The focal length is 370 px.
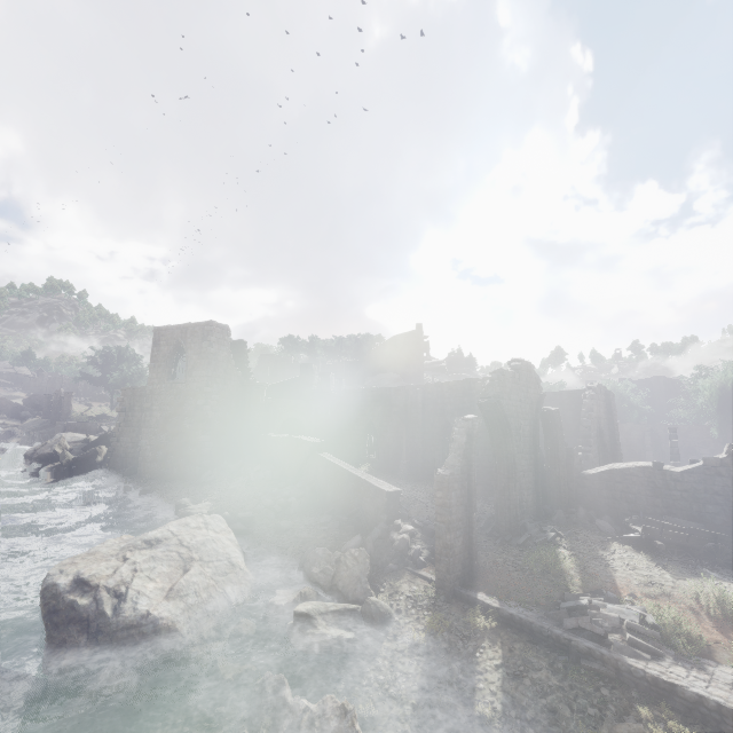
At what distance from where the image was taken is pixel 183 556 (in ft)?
40.3

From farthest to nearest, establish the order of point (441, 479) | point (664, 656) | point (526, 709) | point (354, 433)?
point (354, 433) → point (441, 479) → point (664, 656) → point (526, 709)

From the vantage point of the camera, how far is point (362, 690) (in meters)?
9.12

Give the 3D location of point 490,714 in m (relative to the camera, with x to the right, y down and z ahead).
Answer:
(2.70, 7.56, 7.97)

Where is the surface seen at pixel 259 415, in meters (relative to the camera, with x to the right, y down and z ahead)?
(-8.52, 3.87, 29.17)

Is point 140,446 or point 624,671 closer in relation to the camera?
point 624,671

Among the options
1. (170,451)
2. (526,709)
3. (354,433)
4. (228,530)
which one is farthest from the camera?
(354,433)

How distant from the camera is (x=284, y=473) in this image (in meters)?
23.0

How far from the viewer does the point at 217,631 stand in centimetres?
1131

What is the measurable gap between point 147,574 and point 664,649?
545 inches

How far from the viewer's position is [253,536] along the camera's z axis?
16.8 m

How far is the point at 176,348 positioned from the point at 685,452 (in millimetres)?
50111

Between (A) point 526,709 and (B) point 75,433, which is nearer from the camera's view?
(A) point 526,709

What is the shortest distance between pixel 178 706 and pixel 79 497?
18930mm

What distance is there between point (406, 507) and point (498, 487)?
5222 millimetres

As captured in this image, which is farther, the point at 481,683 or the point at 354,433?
the point at 354,433

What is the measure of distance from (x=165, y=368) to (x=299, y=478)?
14495mm

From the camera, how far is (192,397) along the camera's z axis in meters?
26.2

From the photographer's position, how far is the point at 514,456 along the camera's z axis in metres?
15.5

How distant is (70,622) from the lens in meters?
9.08

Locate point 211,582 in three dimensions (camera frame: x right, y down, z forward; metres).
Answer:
(-5.15, 7.17, 12.17)

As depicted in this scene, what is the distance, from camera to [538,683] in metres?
8.48

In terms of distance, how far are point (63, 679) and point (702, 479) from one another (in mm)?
23403
